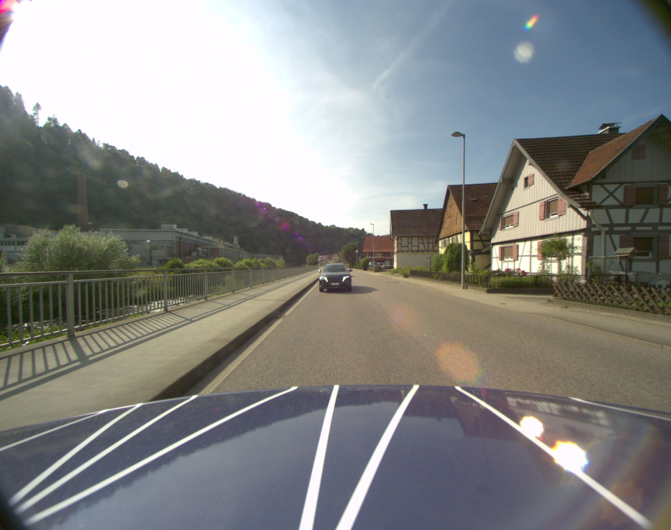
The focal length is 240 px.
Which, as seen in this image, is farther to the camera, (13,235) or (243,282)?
(13,235)

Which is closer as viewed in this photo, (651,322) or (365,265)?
(651,322)

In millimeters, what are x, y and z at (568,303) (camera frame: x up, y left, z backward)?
(-1045, -6779, -6897)

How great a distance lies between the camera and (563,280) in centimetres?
1060

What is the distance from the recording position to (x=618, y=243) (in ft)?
37.8

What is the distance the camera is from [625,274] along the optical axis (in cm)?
1036

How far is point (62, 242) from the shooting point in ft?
98.9

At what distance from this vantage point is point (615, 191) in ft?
37.7

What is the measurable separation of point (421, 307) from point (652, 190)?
13.5 metres

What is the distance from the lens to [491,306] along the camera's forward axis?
8.43 meters

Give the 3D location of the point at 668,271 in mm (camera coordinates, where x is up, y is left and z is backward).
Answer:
(-163, -15965, -11345)

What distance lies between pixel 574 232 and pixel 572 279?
2.90 m

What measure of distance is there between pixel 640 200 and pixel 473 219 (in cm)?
1225

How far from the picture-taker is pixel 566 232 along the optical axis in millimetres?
12845

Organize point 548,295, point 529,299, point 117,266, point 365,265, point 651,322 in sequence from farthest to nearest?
point 365,265 → point 117,266 → point 548,295 → point 529,299 → point 651,322

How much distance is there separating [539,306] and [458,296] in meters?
3.10

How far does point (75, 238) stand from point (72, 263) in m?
3.43

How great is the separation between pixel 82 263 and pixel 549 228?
1936 inches

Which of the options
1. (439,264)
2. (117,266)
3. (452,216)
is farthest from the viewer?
(117,266)

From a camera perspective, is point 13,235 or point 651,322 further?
point 13,235

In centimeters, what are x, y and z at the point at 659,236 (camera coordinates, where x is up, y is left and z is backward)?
(150, -1550, -1130)

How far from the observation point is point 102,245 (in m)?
31.1

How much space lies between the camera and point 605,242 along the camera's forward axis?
11.6 m
